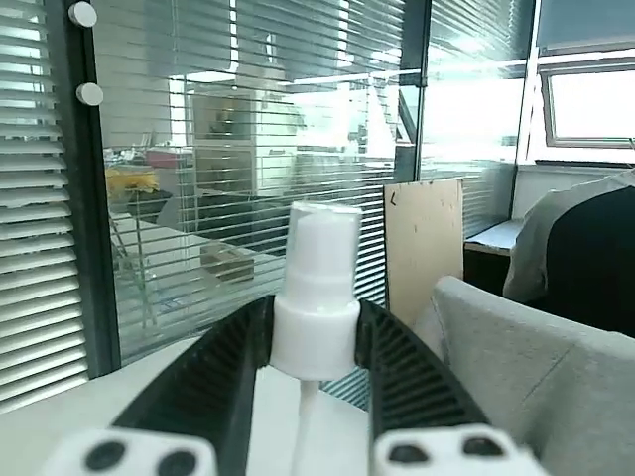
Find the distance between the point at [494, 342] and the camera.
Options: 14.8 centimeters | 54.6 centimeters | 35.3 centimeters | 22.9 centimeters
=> 54.6 centimeters
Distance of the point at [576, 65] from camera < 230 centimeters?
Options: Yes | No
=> Yes
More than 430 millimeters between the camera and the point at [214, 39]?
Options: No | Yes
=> Yes
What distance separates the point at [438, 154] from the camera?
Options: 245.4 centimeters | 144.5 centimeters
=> 144.5 centimeters
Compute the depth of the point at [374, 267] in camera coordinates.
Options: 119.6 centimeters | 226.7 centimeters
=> 119.6 centimeters
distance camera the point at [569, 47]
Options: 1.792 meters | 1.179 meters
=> 1.792 meters
